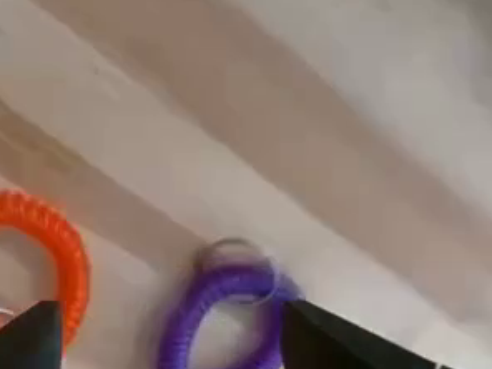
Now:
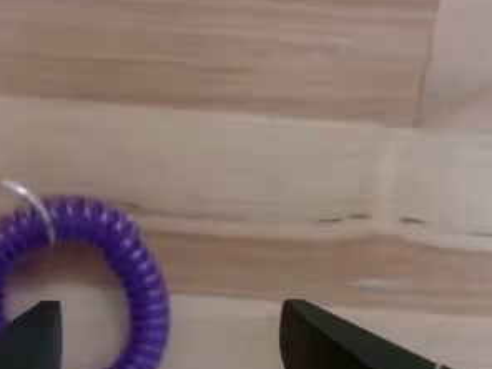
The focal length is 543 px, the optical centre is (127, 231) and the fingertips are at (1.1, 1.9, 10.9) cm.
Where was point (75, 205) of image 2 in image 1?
[288, 283]
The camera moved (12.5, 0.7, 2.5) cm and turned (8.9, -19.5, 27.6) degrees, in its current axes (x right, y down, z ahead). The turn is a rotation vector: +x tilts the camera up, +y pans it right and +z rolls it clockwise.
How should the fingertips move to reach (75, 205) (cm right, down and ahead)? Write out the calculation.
Match in image 1: (288, 283)
Lens distortion: small
With the camera's turn undone = (288, 283) rotated by (-8.9, 19.5, -27.6) degrees = (550, 237)
Disparity in x = 550 - 75 = 475 px
Pixels from centre = 550 - 127 = 423 px
Depth = (focal length · move right - pixels from centre · move ahead) / disparity = (543 · 12.5 - 423 · 2.5) / 475 = (6787.5 - 1057.5) / 475 = 5730 / 475 = 12.1 cm
Right of the camera = (x - centre x) · depth / focal length = (75 - 127) · 12.1 / 543 = -1.2 cm
Down from the camera = (y - centre y) · depth / focal length = (205 - 231) · 12.1 / 543 = -0.6 cm
Offset = (right, down, depth) - fingertips = (-1.2, -0.6, 12.1) - (1.1, 1.9, 10.9) = (-2.3, -2.5, 1.2) cm
Is that point where the fingertips would close? no
